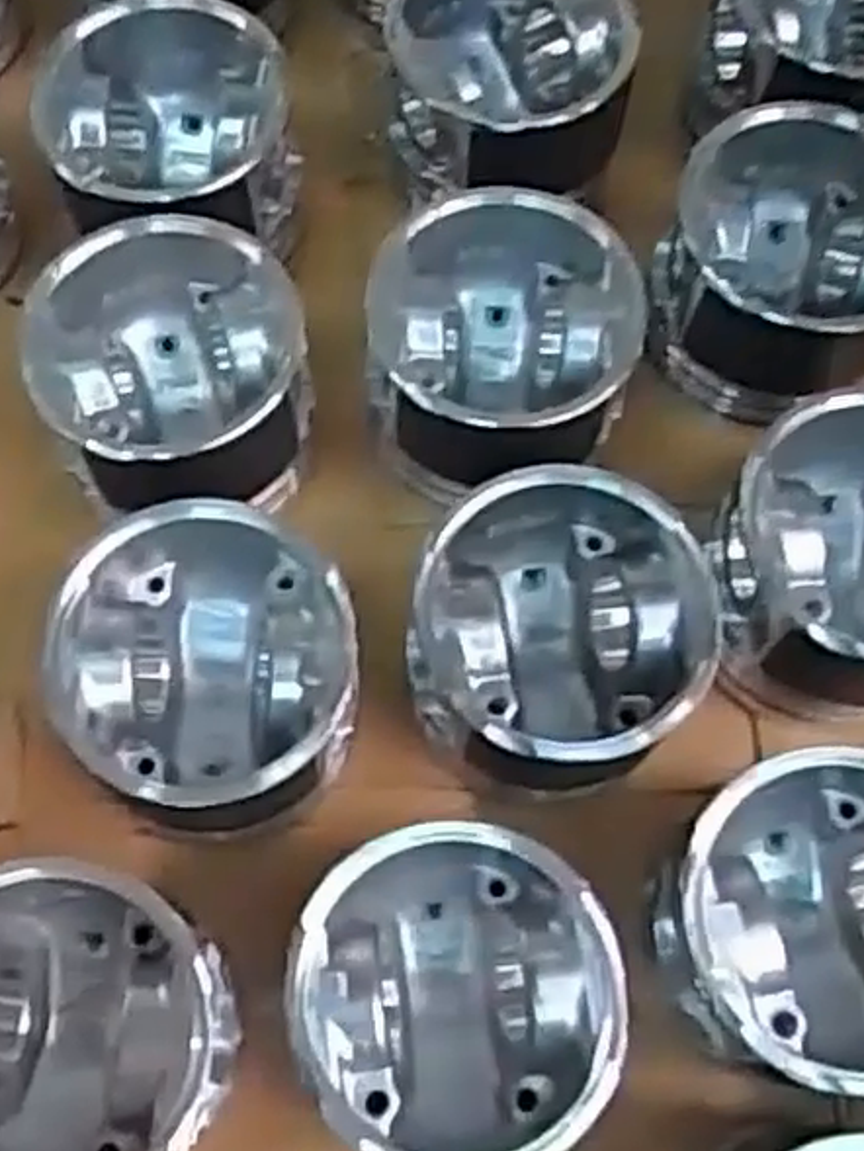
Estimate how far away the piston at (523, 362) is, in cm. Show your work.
Edges: (470, 189), (470, 490)
Real size: about 12.9 cm
Apparent size = 490 - 189 = 301 px
Focal length: about 1280 px
Depth = focal length * real size / apparent size = 1280 * 12.9 / 301 = 54.9 cm
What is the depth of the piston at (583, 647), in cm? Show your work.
Edges: (562, 464), (562, 792)
Real size: about 13.1 cm
Apparent size = 792 - 464 = 328 px
Depth = focal length * real size / apparent size = 1280 * 13.1 / 328 = 51.1 cm
